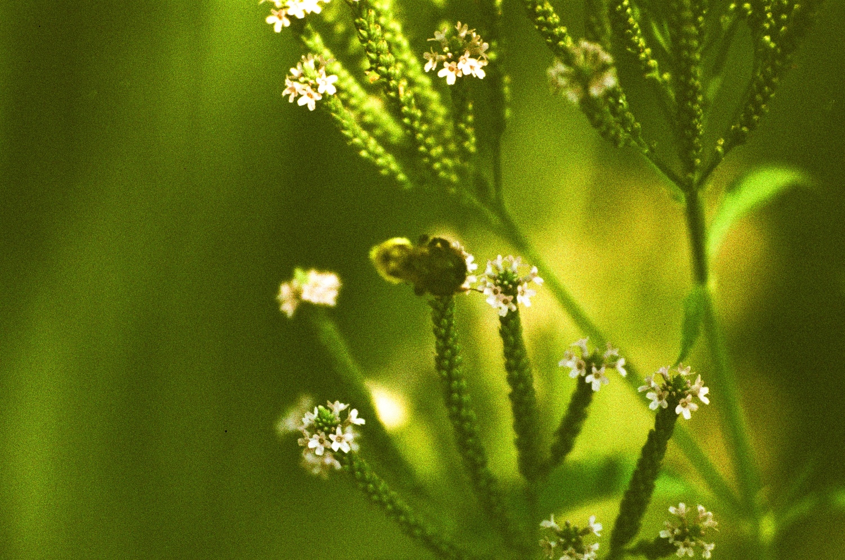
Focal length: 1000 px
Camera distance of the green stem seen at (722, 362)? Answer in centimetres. 13.0
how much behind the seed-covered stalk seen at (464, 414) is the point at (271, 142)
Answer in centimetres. 6.3
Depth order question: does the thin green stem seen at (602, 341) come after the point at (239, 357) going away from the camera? No.
